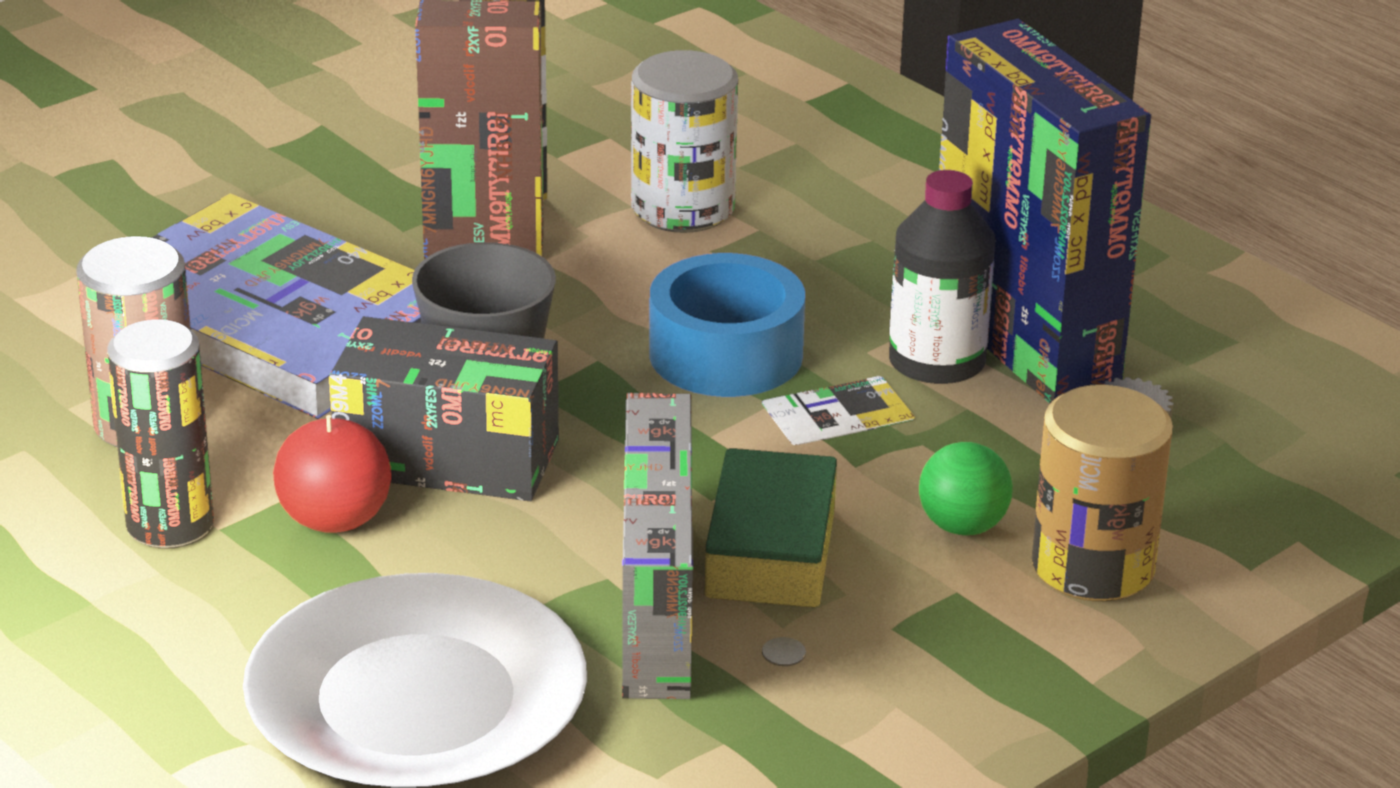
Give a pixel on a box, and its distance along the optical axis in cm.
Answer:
(480, 123), 209.0 cm

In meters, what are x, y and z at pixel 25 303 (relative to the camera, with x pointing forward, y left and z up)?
(2.098, 0.455, 0.061)

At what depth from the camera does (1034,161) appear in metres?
1.955

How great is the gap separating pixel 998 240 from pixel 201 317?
0.523 metres

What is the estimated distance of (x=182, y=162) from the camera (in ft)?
7.428

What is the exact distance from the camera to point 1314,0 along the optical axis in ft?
14.211

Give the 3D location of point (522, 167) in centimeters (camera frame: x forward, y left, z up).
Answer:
(210.9, 12.0, 15.4)

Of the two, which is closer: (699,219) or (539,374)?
(539,374)

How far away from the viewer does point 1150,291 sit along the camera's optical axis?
2134mm

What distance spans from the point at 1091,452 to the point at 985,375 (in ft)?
0.885

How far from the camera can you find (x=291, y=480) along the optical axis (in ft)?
6.067

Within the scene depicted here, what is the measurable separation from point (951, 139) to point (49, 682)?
0.687 m

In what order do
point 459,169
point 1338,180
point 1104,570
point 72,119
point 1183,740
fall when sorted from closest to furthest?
point 1104,570, point 459,169, point 72,119, point 1183,740, point 1338,180

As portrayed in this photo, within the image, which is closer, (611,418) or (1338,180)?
(611,418)

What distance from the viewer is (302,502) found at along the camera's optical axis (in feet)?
6.067

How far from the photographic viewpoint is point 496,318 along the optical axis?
194.9 centimetres

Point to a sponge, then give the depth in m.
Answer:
(771,527), 1.829 m

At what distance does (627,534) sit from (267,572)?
25.1 cm

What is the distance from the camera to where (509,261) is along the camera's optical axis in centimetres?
202.2
